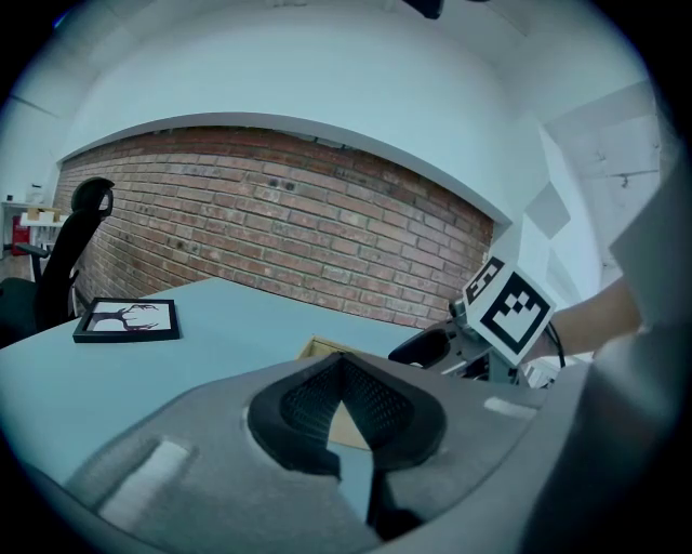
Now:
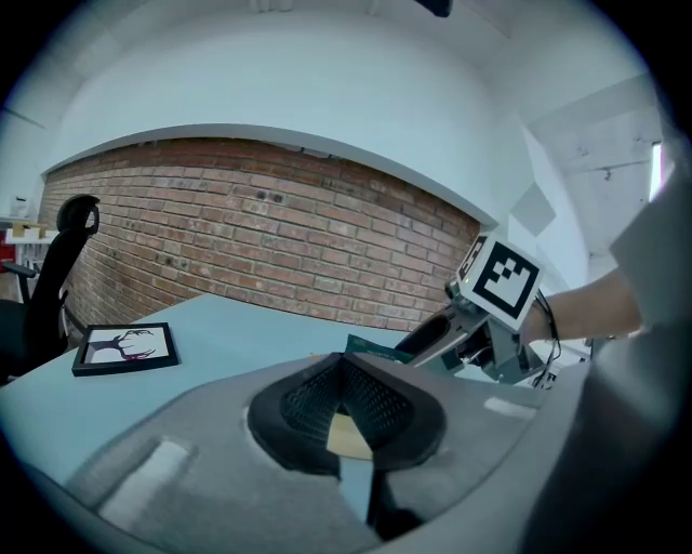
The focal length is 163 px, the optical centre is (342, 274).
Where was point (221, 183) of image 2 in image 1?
[234, 170]
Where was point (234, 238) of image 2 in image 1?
[245, 224]
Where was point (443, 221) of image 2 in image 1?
[456, 216]
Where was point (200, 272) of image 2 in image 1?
[210, 256]
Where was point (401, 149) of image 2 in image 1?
[415, 141]
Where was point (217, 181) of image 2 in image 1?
[231, 168]
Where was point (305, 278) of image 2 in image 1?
[313, 266]
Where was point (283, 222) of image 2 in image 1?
[294, 210]
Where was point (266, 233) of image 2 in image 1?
[277, 220]
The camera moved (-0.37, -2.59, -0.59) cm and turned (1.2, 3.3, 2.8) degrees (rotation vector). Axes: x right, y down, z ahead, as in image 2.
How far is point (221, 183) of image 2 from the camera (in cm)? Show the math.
In image 1: (234, 170)
Lens distortion: too large to triangulate
Depth by eye ≈ 53.6 cm
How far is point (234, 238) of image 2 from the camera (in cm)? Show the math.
In image 1: (245, 224)
Lens distortion: too large to triangulate
Depth by eye ≈ 57.1 cm
